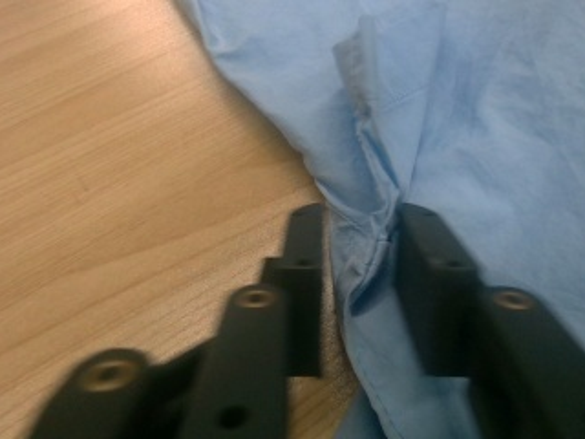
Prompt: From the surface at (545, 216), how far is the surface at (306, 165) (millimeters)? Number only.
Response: 64

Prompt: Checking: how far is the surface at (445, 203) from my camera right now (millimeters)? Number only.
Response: 95

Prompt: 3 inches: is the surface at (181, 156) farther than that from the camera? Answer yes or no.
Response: yes

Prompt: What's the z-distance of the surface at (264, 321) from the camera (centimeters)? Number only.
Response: 6.6

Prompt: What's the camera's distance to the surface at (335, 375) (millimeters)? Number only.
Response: 89

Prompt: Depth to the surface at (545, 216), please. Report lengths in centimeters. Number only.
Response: 9.1

